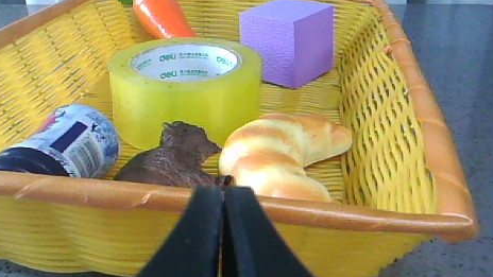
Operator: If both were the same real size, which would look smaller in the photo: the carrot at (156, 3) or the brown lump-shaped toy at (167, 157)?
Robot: the carrot
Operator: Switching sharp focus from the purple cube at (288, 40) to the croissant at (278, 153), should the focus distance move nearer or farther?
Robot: nearer
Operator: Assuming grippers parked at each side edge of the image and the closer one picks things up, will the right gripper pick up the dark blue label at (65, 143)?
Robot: no
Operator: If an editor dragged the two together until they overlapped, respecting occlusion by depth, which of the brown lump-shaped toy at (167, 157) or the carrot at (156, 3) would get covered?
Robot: the carrot
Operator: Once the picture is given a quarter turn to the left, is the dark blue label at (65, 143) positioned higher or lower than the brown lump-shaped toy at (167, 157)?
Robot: lower
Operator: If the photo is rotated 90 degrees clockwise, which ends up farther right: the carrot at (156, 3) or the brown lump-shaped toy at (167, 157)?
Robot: the carrot
